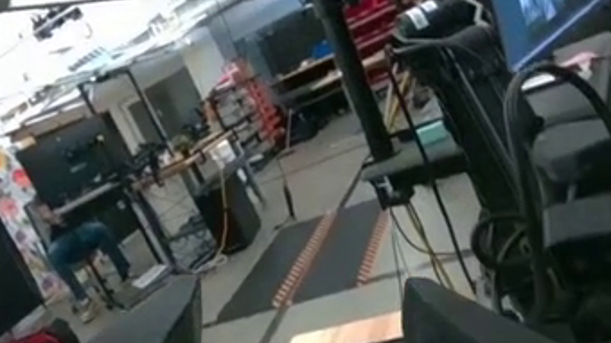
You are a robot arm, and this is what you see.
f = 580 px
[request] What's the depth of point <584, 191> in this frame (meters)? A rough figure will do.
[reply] 0.40 meters.
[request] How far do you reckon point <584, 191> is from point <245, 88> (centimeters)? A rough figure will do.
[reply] 511 centimeters.
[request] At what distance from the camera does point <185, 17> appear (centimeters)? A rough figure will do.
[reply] 531 centimeters.
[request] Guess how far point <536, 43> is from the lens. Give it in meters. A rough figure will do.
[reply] 1.05 meters.
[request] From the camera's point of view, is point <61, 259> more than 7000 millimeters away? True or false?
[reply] False.
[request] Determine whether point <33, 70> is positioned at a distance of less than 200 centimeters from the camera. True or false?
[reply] False.
